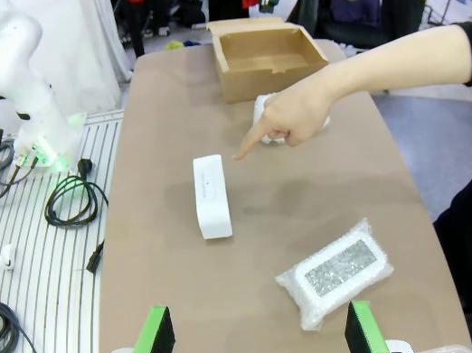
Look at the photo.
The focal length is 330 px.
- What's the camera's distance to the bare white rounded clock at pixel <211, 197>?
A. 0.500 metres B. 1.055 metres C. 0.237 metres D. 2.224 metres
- A.
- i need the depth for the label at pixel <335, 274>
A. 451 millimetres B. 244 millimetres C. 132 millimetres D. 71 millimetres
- A.
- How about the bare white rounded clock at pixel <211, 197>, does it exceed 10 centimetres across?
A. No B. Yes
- A.
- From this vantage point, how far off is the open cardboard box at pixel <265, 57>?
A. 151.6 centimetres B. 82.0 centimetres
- B.
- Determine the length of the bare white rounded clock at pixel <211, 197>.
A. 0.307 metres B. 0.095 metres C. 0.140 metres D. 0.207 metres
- C.
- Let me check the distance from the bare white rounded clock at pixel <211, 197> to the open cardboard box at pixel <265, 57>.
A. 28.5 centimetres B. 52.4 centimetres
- B.
